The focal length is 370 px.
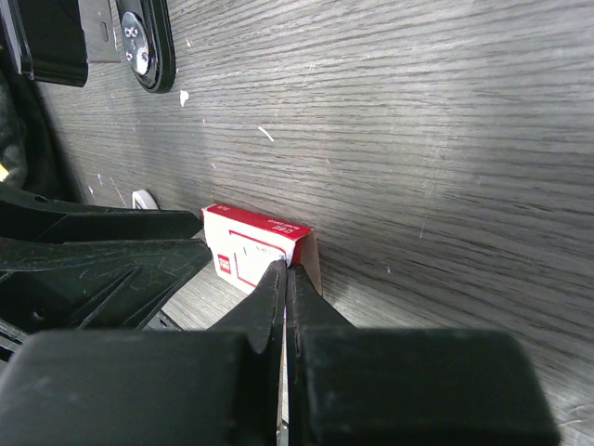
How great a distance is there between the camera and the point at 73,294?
166 mm

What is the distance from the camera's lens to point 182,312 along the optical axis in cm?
30.3

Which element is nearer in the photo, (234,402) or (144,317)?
(234,402)

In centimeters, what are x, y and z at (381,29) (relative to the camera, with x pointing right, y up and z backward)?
(2.3, 5.2, -9.4)

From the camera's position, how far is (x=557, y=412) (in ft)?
0.31

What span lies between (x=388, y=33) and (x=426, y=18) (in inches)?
0.42

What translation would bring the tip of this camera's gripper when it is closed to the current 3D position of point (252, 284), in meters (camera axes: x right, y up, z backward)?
(-0.016, -0.009, -0.023)

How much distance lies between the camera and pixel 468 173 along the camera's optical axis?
0.09m

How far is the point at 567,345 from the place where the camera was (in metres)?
0.09

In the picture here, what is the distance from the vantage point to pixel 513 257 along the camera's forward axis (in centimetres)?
8.9

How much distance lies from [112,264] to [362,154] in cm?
12.6

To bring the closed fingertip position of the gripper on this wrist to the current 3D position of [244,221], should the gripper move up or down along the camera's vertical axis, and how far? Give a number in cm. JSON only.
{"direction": "up", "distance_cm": 2.0}

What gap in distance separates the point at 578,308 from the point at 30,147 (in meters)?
0.52

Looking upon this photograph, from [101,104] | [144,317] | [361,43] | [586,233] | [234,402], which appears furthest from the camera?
[101,104]

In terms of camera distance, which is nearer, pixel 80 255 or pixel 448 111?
pixel 448 111

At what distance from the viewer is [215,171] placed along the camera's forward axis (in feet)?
0.60

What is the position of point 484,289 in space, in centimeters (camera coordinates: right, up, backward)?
(5.2, -1.7, -9.7)

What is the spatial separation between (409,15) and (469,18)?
15 millimetres

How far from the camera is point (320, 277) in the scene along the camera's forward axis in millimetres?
149

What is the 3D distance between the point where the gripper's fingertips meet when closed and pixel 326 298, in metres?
0.02

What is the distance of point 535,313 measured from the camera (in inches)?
3.52

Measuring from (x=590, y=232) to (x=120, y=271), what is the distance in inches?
6.87

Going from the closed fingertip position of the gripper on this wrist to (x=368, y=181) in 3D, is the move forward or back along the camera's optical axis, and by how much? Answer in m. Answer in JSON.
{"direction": "back", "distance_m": 0.035}

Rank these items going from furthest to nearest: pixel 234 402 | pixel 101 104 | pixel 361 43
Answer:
pixel 101 104 → pixel 361 43 → pixel 234 402

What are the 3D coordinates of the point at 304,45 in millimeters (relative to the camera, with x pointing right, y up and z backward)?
(4, 58, -115)
